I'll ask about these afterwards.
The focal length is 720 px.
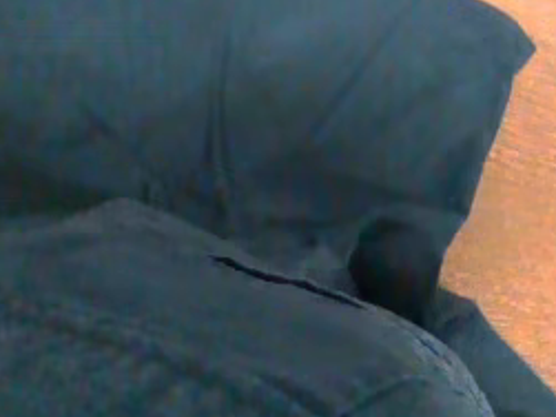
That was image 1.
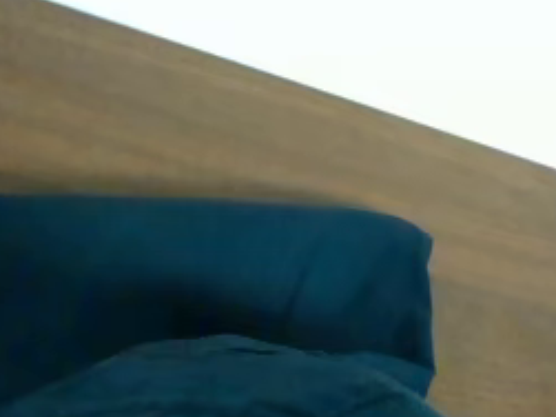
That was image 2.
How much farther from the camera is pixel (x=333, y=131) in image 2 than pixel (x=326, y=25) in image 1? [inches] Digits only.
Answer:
6.3
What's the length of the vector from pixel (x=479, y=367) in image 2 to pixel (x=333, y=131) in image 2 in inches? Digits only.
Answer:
8.6
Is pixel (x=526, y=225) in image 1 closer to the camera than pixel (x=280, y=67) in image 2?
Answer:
Yes.
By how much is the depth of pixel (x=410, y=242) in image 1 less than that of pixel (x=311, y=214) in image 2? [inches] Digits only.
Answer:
4.0
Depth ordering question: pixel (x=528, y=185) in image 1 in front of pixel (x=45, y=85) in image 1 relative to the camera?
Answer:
No.
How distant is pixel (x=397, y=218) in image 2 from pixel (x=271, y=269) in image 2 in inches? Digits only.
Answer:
4.9
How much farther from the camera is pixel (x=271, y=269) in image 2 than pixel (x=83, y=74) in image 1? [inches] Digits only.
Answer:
4.3
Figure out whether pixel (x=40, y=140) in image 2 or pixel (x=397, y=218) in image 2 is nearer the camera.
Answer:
pixel (x=40, y=140) in image 2
